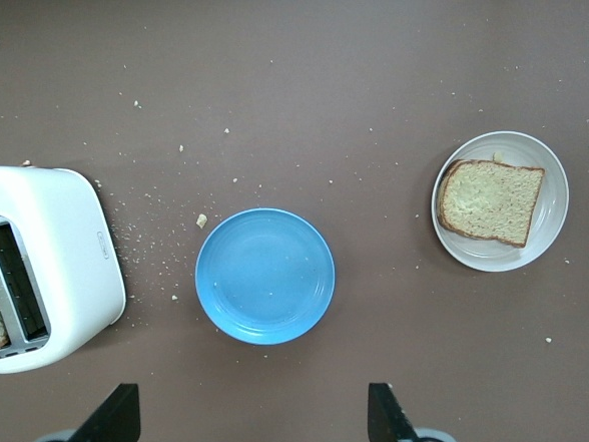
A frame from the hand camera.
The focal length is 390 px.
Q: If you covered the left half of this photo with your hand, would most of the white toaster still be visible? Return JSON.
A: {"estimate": "no"}
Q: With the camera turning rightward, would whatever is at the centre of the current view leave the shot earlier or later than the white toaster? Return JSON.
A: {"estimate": "later"}
